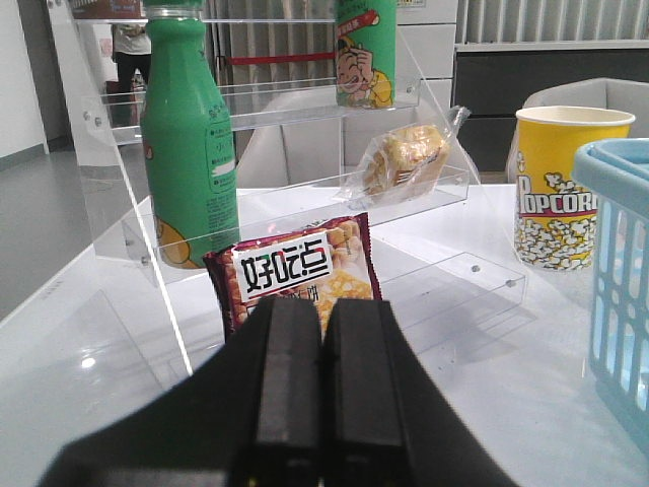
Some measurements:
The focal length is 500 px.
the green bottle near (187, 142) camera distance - 353mm.
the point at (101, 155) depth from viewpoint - 409mm.
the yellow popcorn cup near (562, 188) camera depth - 549mm.
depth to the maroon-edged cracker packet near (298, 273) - 376mm.
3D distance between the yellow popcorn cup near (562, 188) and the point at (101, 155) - 465mm.
